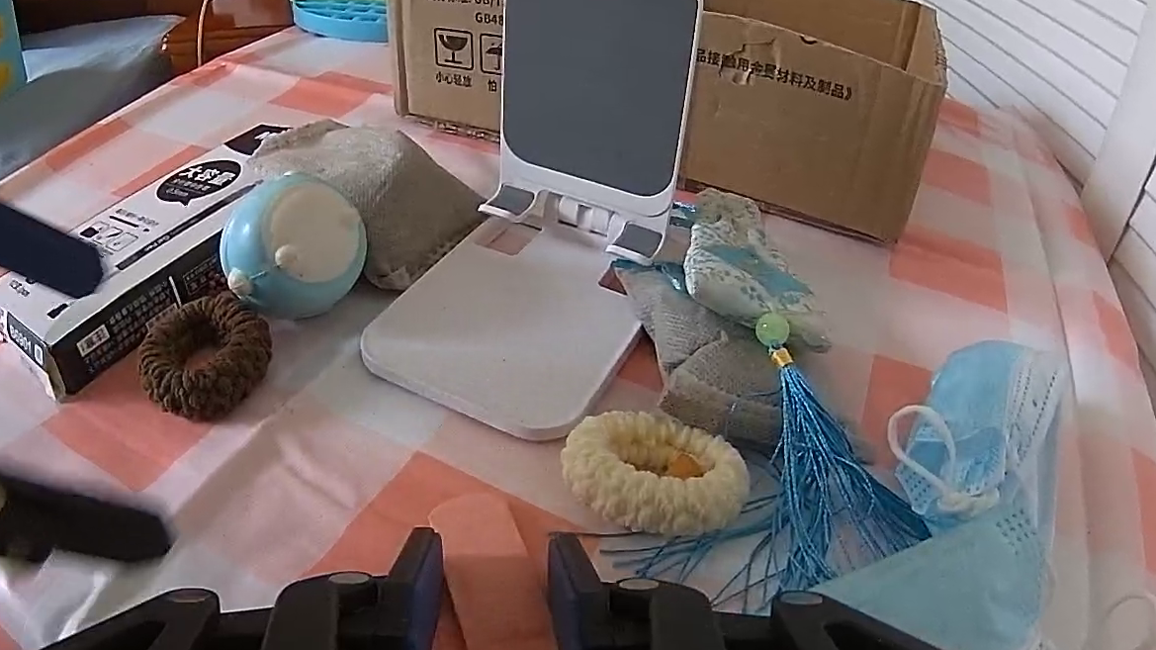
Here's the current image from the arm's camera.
Pretend the robot grabs the brown scrunchie near (x=205, y=390) and brings it to the white phone stand near (x=512, y=331). Does the gripper carry it left or right in the frame?
right
in this photo, which way does the grey cloth near (x=413, y=207) have to slide to end up at the brown scrunchie near (x=205, y=390): right or left?
left
In the image, going from the cream scrunchie near (x=617, y=457) to the grey cloth near (x=413, y=207), is the direction up or down?
up
The cream scrunchie near (x=617, y=457) is fixed in place; which horizontal direction should the grey cloth near (x=413, y=207) be shifted to reach it?
right
vertically in the picture, does the white phone stand near (x=512, y=331) go down or up to reach the cream scrunchie near (x=617, y=457)?
down
If the grey cloth near (x=413, y=207) is your reference, is the brown scrunchie near (x=205, y=390) up or down in this image?
down
